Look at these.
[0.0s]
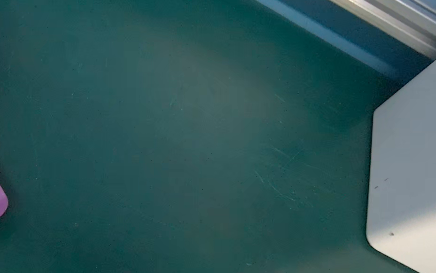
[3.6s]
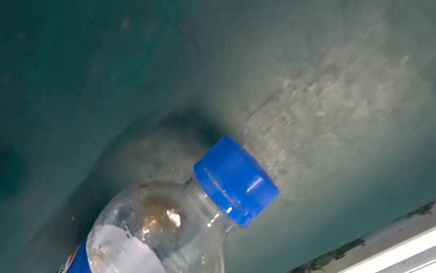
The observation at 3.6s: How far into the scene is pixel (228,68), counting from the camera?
0.149 m
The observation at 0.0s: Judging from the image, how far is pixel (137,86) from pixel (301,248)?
0.219 m
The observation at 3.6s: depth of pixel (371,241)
0.185 m
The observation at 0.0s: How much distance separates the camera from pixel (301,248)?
0.319 m
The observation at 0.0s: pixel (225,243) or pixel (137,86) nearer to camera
pixel (225,243)
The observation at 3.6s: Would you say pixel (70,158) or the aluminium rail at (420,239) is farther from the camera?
the aluminium rail at (420,239)
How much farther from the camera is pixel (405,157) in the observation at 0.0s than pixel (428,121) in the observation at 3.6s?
0.205 m
